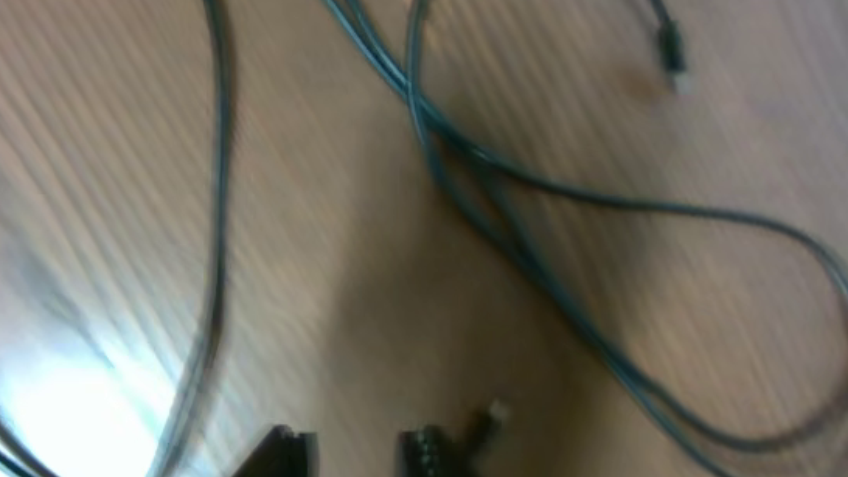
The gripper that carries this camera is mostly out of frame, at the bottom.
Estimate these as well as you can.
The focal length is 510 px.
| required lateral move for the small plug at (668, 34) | right |
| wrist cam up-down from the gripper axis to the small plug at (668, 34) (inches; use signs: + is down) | -2.8 |
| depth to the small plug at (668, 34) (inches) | 10.1 |
